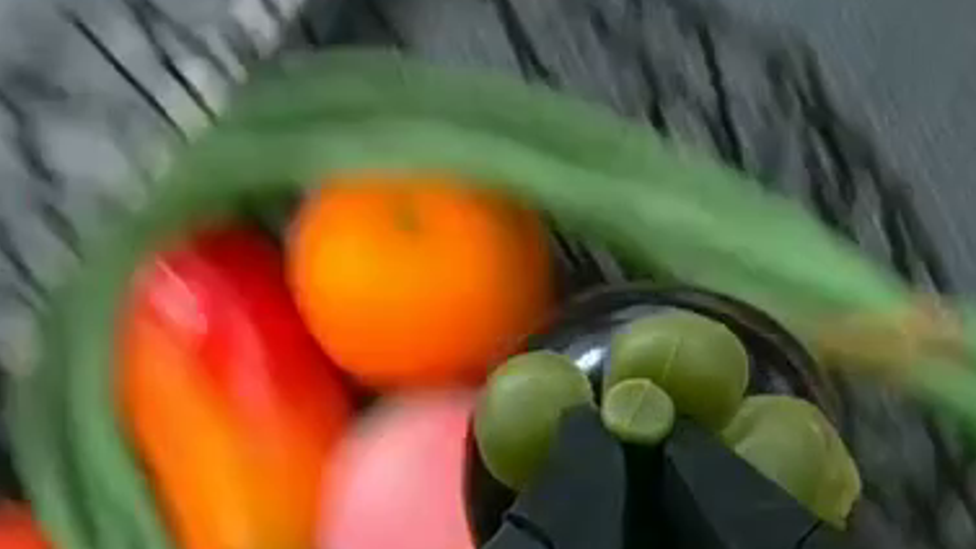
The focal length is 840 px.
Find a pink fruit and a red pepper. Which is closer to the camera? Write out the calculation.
Pink fruit: pixel (389, 514), depth ≈ 21.7 cm
Red pepper: pixel (221, 420), depth ≈ 24.1 cm
Comparison: 21.7 < 24.1
Closer to the camera: pink fruit
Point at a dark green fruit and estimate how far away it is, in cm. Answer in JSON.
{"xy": [632, 397], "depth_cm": 10.3}
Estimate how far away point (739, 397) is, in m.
0.114
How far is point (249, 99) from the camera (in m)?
0.262
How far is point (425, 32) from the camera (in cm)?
33.4
